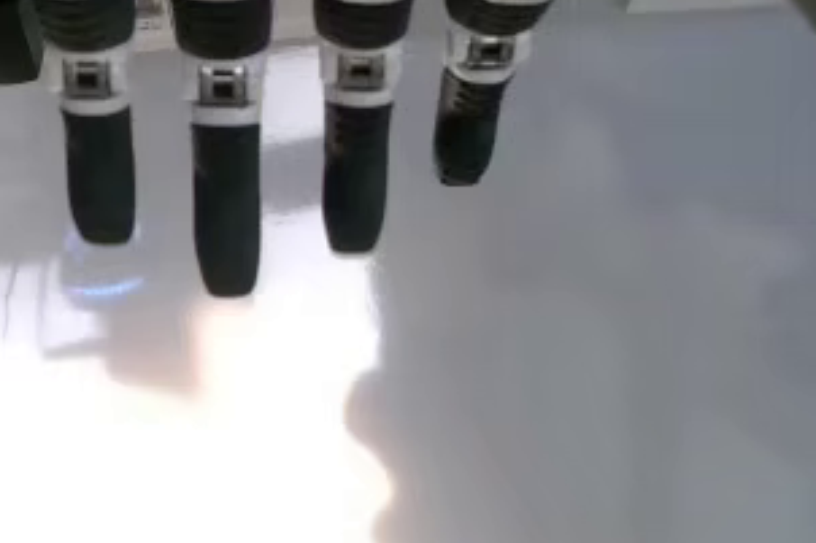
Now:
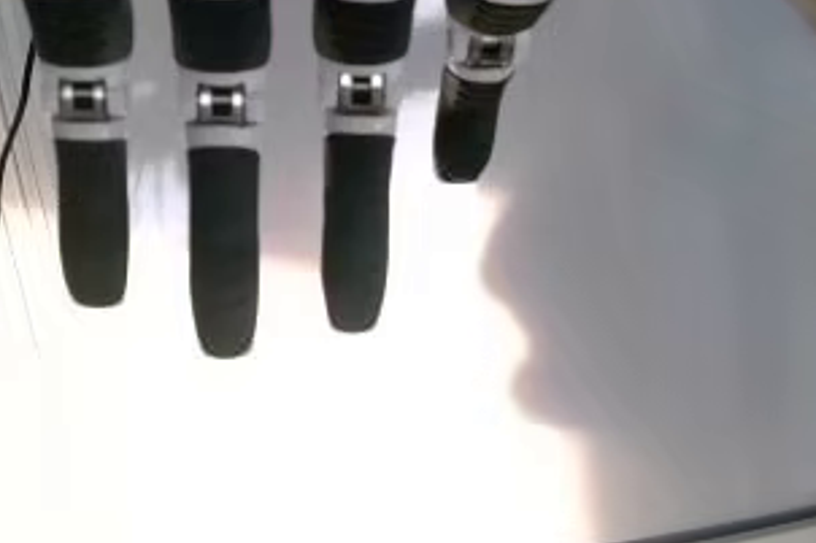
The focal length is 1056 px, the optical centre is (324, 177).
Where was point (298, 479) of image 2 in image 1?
out of view
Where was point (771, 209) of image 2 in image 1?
[621, 362]
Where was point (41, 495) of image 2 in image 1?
out of view
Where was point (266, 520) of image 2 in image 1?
out of view
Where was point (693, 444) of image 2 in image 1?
out of view
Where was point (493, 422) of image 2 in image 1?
out of view
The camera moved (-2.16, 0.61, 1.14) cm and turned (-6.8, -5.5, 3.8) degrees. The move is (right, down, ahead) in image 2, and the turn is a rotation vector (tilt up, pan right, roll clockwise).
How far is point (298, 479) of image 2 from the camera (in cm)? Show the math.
In image 1: out of view, so can't triangulate
Estimated depth ≈ 61.0 cm
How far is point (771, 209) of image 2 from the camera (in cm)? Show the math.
In image 1: (621, 362)
Lens distortion: too large to triangulate
Estimated depth ≈ 56.6 cm
